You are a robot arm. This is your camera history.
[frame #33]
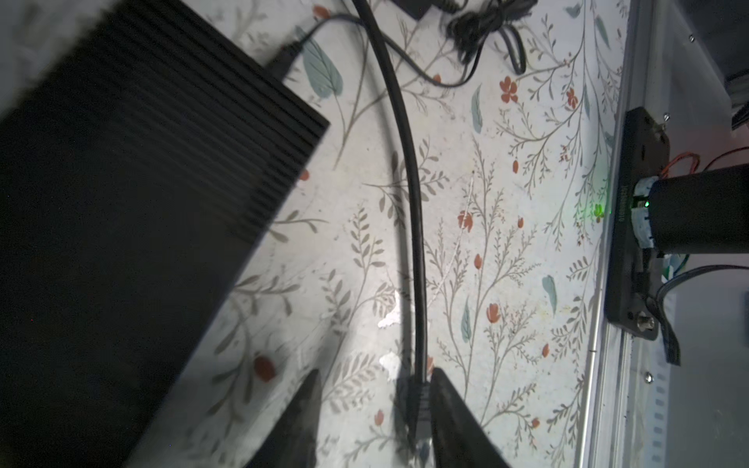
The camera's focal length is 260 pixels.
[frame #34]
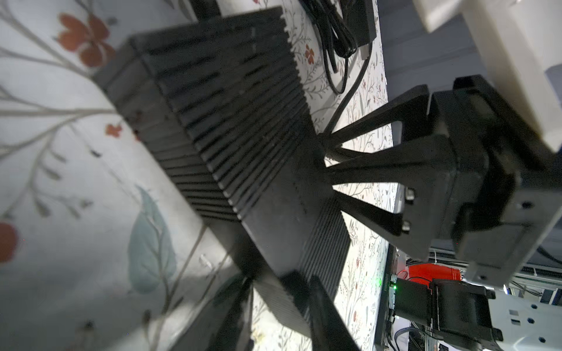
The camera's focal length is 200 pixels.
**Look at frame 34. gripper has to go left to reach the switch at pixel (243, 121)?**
yes

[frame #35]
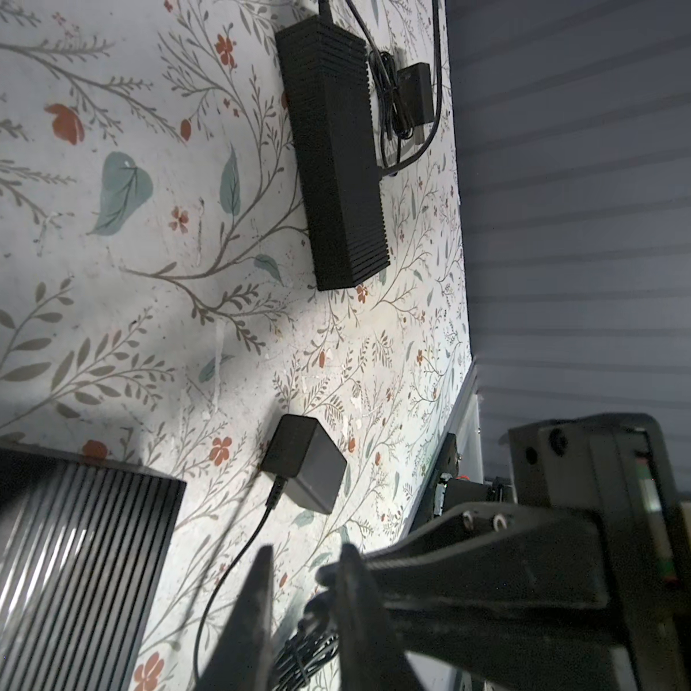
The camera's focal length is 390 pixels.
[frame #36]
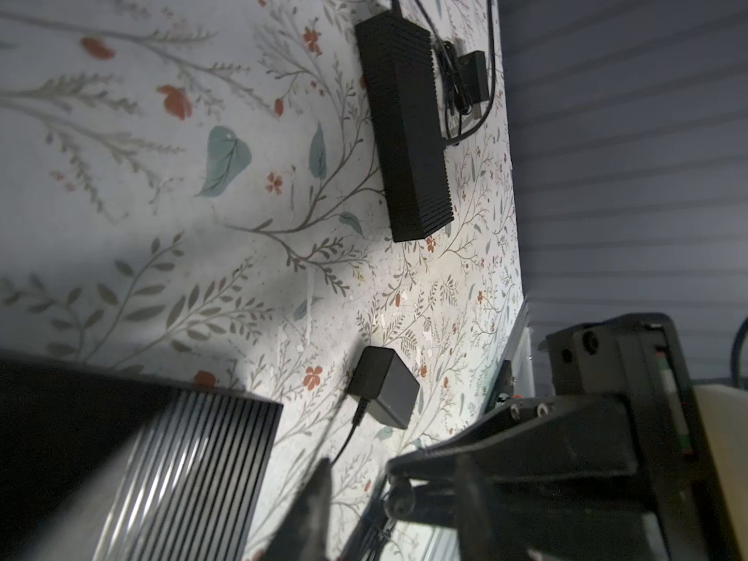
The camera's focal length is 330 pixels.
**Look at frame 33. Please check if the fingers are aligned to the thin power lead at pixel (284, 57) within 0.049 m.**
no

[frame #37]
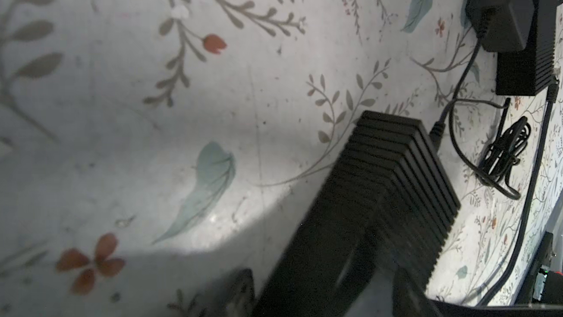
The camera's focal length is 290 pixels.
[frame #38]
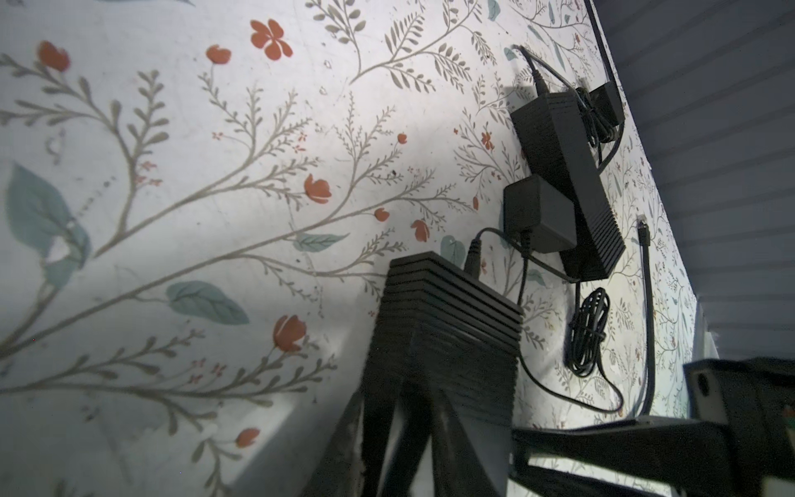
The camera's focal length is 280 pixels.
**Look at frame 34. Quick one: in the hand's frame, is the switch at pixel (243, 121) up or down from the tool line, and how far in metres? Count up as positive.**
+0.073

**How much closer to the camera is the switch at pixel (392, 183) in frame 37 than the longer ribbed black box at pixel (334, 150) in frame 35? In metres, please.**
0.123

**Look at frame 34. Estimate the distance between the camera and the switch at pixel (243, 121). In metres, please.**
0.066

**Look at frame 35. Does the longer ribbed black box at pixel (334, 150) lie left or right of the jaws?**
right

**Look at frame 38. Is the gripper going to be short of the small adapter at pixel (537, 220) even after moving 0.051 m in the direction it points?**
yes

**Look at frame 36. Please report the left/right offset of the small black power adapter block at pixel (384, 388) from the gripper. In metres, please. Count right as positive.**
-0.003

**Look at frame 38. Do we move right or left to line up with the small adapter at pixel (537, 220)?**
right

